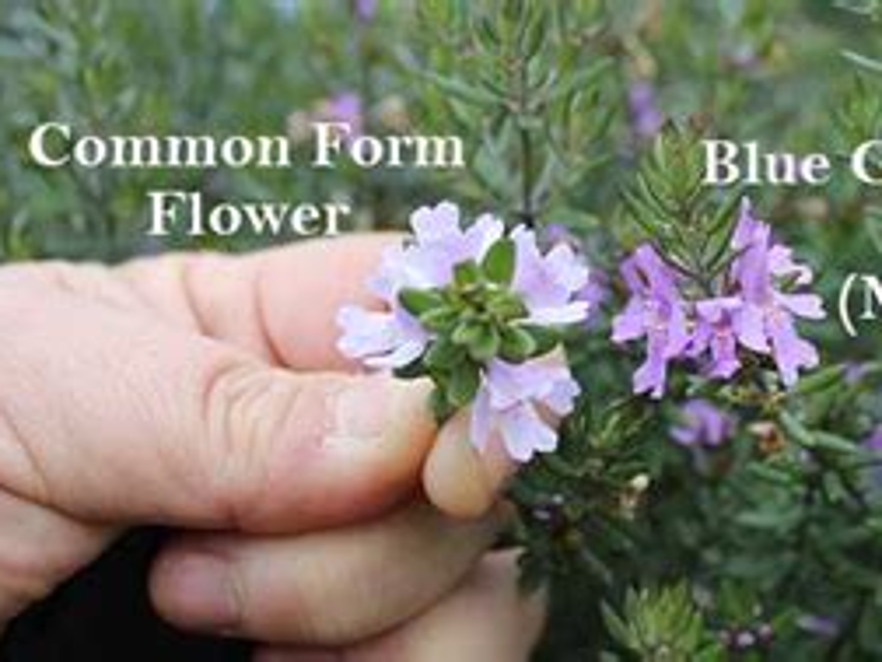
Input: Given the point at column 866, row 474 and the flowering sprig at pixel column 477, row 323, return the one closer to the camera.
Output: The flowering sprig at pixel column 477, row 323.
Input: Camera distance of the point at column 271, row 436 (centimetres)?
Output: 45.4cm.
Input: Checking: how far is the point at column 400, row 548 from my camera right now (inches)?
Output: 18.4in.
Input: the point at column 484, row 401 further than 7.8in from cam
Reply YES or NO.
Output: YES.
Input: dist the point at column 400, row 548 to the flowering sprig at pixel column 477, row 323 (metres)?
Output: 0.058m.
